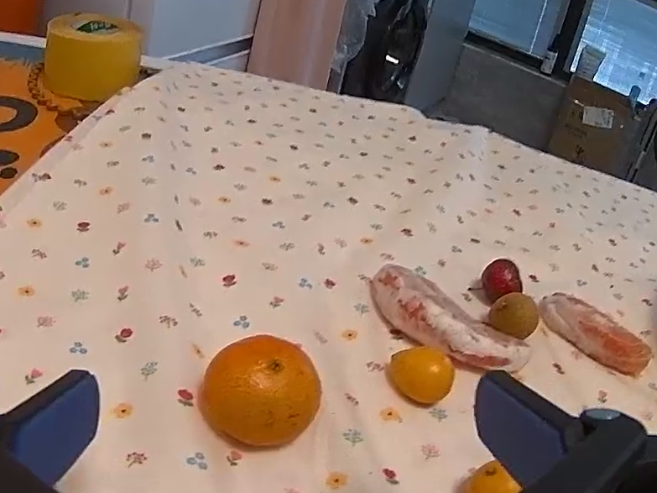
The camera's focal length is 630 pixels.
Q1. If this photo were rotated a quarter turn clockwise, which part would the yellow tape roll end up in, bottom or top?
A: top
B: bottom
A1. A

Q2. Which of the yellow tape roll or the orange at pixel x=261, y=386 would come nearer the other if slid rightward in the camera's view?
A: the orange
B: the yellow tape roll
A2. B

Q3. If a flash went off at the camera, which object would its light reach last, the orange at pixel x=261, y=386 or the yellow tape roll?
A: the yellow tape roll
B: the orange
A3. A

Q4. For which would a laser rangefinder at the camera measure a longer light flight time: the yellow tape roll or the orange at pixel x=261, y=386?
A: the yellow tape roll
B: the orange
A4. A

